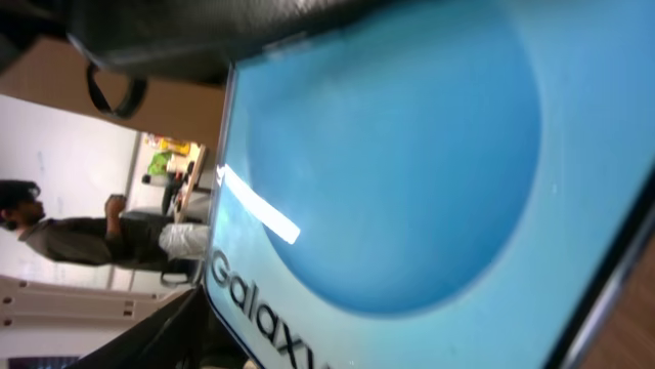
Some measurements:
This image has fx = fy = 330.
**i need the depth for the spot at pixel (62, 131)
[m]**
2.09

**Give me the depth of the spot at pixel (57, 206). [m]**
2.20

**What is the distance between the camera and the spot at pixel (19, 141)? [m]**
2.04

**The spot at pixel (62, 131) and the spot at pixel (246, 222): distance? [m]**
2.63

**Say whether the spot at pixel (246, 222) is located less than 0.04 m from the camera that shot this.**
No

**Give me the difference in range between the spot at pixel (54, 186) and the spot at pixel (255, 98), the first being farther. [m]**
2.10

